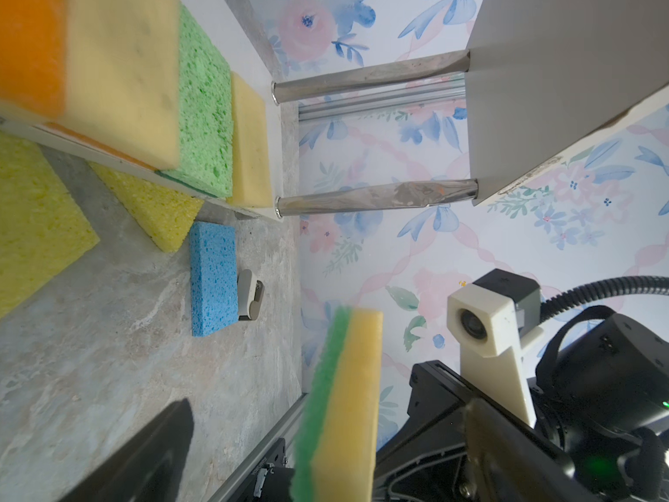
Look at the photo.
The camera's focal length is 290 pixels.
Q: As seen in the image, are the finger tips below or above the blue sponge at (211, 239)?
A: below
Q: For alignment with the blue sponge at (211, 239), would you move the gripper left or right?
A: left
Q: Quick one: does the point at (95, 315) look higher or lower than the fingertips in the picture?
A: higher
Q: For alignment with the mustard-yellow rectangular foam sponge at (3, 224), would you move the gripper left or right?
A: left
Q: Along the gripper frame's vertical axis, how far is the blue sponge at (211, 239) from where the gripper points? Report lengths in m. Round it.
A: down by 0.06 m
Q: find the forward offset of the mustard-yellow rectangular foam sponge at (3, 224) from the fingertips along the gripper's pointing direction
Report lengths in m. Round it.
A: 0.08 m
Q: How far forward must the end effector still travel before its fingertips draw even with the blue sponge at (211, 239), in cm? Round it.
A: 25 cm
